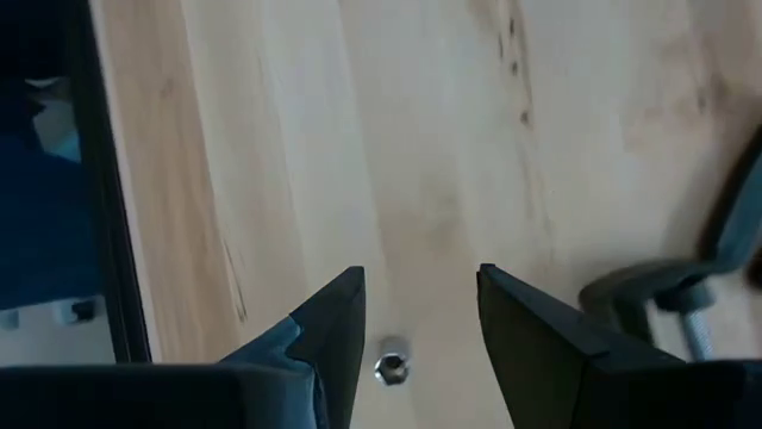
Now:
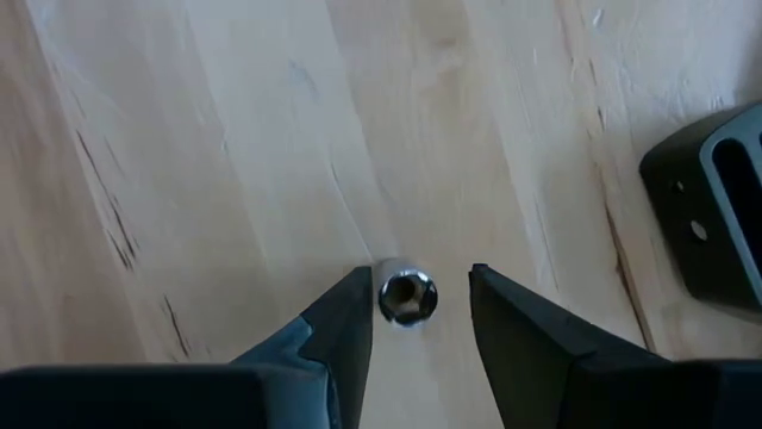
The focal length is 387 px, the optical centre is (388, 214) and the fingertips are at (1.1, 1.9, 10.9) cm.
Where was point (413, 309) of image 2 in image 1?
[399, 374]
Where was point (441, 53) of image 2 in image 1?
[443, 206]
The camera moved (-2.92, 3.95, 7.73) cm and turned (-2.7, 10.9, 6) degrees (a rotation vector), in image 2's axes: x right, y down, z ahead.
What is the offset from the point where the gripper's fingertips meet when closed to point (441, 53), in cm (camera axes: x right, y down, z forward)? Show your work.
In image 1: (443, 206)
Lens distortion: small
Corrected for the turn = (443, 206) rotated by (2.7, -10.9, -6) degrees = (367, 186)
Disparity in y = 186 − 53 = 133 px
Pixels from centre = 186 − 214 = -28 px
Depth = (focal length × move down − pixels from centre × move ahead) / disparity = (387 × 3.95 − (-28) × 7.73) / 133 = (1528.65 − (-216.44)) / 133 = 1745.09 / 133 = 13.1 cm
Right of the camera = (x − centre x) × depth / focal length = (441 − 388) × 13.1 / 387 = 1.8 cm
Down from the camera = (y − centre y) × depth / focal length = (53 − 214) × 13.1 / 387 = -5.4 cm
Offset = (right, down, depth) − fingertips = (1.8, -5.4, 13.1) − (1.1, 1.9, 10.9) = (0.7, -7.3, 2.2) cm
Between the fingers? no
